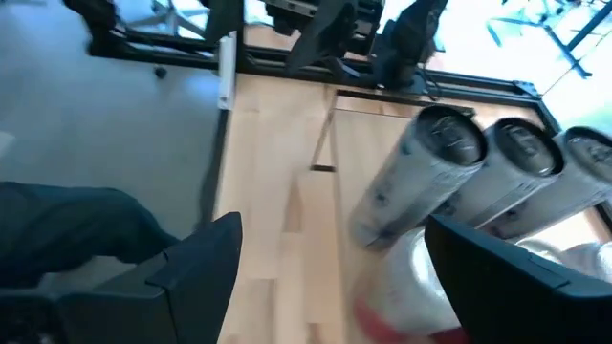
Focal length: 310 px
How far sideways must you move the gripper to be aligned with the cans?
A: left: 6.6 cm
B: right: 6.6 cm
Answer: B
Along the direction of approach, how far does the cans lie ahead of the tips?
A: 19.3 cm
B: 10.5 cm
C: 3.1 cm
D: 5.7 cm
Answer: B
